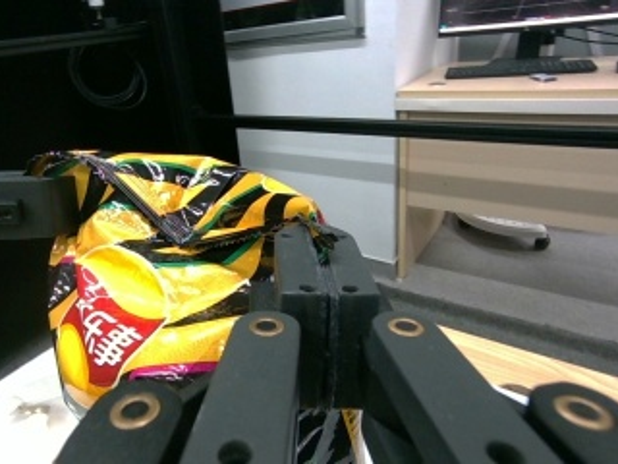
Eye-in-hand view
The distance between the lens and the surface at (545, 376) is 49.2cm.
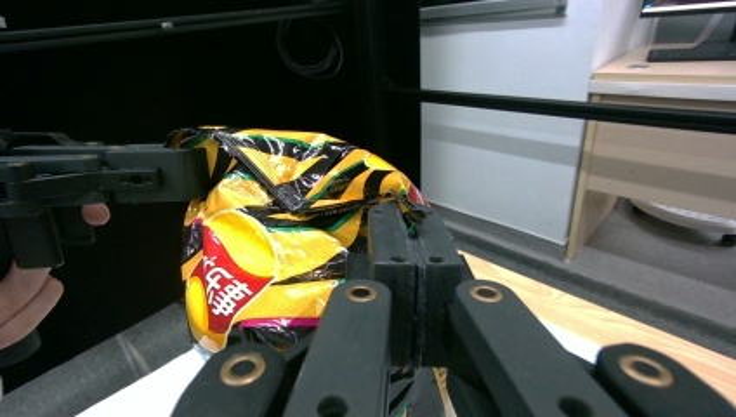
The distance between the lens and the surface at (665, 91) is 107.7cm.
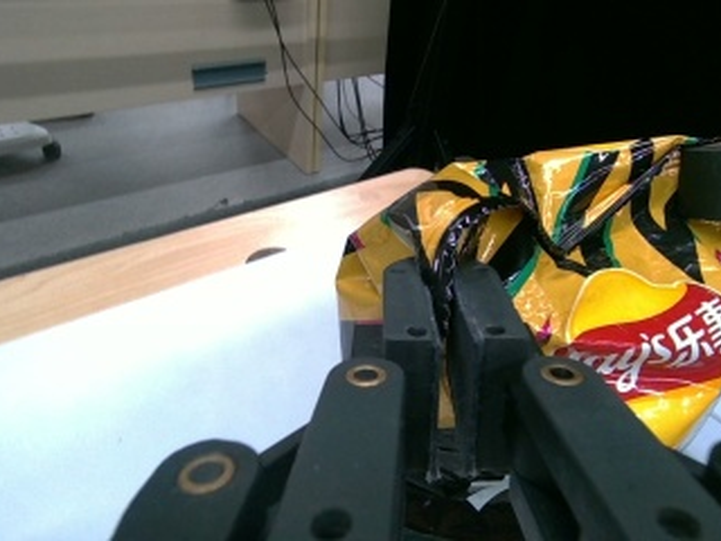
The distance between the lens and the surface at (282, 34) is 137.7cm.
